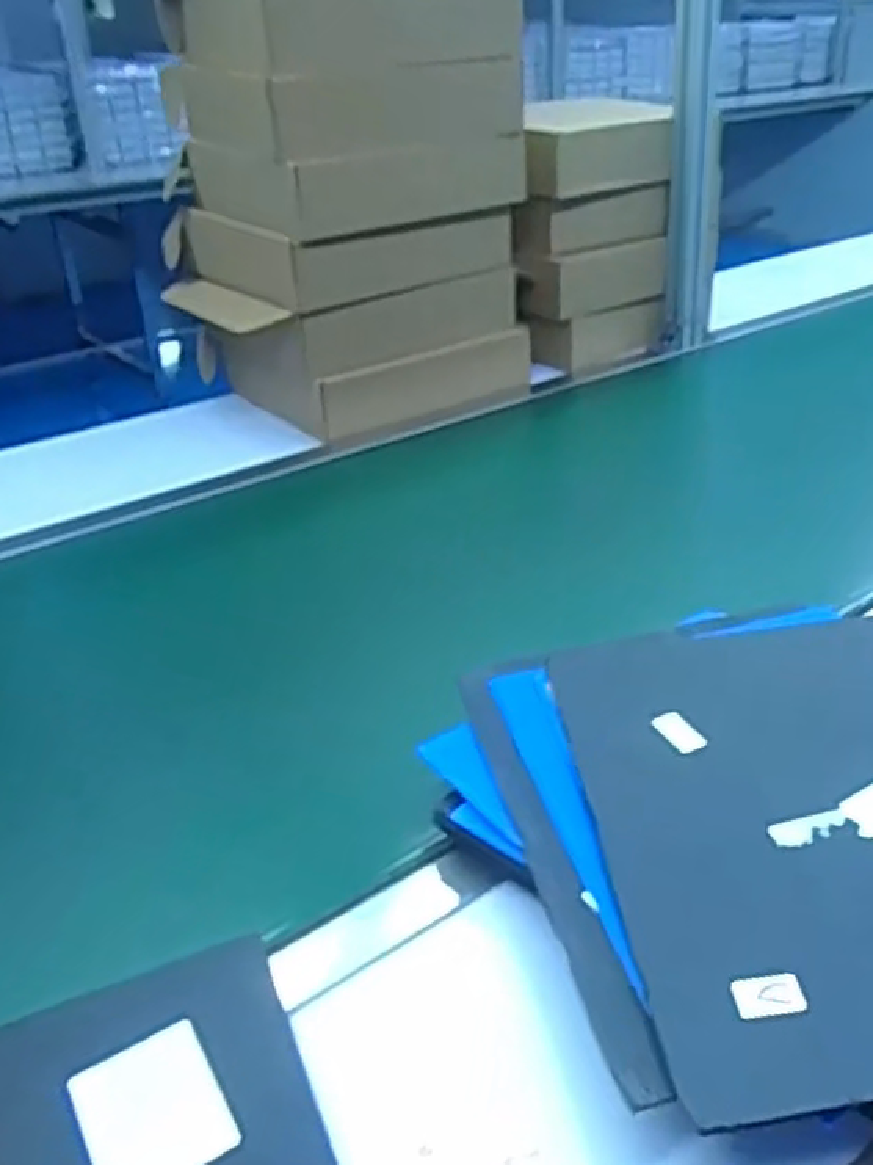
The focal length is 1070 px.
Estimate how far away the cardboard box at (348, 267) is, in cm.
136.9
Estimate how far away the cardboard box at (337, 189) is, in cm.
134.0
